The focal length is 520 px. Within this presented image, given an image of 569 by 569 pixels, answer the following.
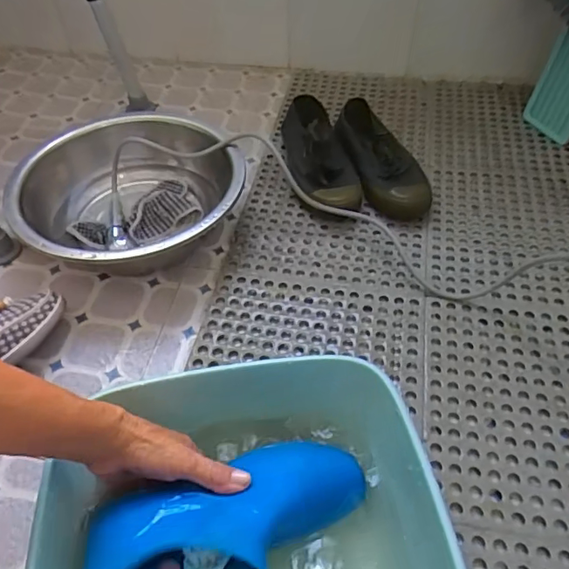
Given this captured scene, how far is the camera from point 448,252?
2.530ft

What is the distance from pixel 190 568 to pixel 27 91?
108.8 centimetres

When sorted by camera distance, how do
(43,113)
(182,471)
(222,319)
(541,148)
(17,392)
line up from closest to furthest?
(17,392) < (182,471) < (222,319) < (541,148) < (43,113)

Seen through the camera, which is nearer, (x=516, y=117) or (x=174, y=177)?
(x=174, y=177)

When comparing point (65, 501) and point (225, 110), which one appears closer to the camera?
point (65, 501)

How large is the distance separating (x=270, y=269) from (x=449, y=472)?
1.162ft

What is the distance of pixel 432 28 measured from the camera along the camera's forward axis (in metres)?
1.183

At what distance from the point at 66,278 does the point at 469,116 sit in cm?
78.6

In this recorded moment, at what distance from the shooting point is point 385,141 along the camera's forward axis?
886 mm

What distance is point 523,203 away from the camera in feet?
2.741

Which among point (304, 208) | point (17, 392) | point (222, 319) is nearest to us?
point (17, 392)

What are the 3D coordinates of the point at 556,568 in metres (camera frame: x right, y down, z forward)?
(0.256, 0.267, 0.491)

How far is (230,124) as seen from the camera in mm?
1047

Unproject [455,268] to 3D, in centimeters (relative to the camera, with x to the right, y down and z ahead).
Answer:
(24.6, -2.3, 74.7)

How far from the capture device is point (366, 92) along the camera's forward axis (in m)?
1.068

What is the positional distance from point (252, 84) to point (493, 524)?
97.0 cm

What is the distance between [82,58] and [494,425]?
3.835 ft

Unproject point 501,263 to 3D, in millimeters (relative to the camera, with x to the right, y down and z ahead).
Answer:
(312, -30, 751)

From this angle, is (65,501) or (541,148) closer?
(65,501)

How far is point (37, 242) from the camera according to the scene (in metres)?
0.661

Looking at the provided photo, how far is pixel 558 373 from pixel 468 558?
25.5 cm

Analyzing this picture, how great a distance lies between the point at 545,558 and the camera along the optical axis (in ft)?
1.630

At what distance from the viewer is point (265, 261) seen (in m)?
0.762
